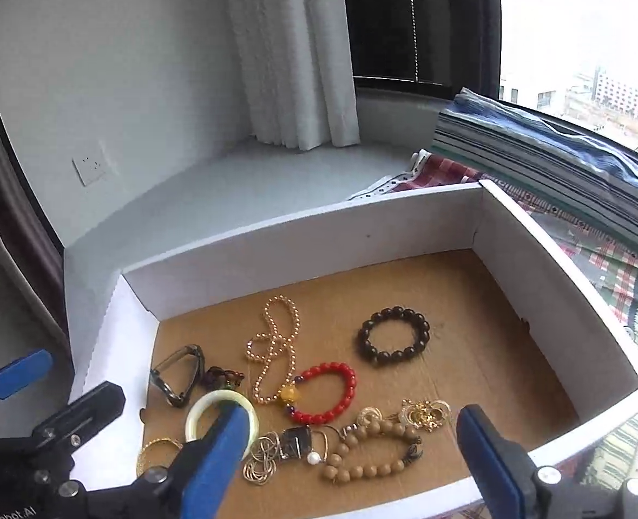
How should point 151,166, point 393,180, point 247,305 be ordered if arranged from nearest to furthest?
1. point 247,305
2. point 393,180
3. point 151,166

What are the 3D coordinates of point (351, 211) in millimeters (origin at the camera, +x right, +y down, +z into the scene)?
(36, -55, 372)

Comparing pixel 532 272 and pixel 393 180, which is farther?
pixel 393 180

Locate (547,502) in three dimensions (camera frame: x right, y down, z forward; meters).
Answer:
(0.055, 0.056, 0.049)

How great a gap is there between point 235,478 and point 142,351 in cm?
20.3

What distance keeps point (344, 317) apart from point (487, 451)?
297 millimetres

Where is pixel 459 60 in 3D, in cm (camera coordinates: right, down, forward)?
(29.5, -46.5, 60.9)

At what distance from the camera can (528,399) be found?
9.93 inches

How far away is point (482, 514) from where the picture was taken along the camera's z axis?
7.29 inches

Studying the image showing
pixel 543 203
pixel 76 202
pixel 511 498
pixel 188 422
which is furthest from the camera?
pixel 76 202

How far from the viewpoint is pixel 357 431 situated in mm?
265

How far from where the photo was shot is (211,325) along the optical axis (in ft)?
1.315

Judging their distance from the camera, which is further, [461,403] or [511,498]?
[461,403]

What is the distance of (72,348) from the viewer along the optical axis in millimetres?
437

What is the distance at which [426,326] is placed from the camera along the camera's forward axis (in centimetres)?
33.2

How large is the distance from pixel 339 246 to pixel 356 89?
0.629m

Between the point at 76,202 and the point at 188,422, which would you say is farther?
the point at 76,202

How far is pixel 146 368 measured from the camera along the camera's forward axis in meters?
0.359

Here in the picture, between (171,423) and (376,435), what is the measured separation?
0.219 m

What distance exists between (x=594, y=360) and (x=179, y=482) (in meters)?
0.309

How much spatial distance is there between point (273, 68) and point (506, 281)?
0.706m

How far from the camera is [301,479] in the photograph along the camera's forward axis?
241 millimetres

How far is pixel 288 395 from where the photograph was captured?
296 mm
